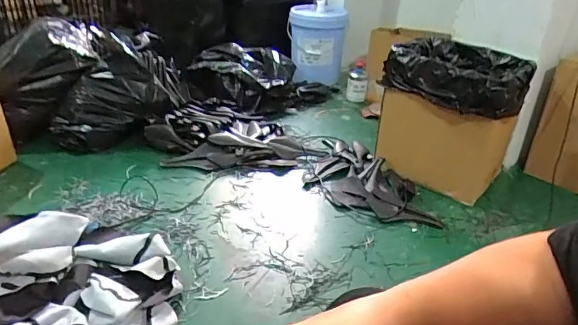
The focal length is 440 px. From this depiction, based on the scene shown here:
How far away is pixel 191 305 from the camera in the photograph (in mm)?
1001

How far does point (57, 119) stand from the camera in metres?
1.482

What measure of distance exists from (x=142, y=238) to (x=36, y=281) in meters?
0.233

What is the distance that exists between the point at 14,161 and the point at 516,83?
160.4cm

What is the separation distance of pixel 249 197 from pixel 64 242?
530 mm

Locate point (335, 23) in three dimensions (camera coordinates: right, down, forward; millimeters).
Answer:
(229, -683, 2153)

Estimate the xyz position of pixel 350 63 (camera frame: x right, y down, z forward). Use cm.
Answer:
(35.6, -56.9, 253.0)

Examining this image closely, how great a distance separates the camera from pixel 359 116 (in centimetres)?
198.6

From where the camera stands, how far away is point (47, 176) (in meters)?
1.389

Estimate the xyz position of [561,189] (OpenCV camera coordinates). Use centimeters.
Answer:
(95.9, 9.6, 154.7)

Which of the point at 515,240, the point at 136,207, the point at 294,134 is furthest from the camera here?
the point at 294,134

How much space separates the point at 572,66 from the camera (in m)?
1.444

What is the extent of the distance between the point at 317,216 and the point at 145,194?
1.746 ft

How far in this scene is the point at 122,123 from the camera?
1.534 meters

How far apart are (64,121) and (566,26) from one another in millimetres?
1687

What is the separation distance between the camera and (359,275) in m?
1.109

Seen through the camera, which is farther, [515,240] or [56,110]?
[56,110]

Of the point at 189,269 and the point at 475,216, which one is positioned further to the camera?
the point at 475,216

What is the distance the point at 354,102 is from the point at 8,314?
164.3cm

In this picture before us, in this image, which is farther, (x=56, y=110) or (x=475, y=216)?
(x=56, y=110)

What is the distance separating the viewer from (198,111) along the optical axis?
1610mm

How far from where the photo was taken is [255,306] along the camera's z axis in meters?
1.006

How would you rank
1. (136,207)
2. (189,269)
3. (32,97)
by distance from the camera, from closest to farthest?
(189,269) → (136,207) → (32,97)
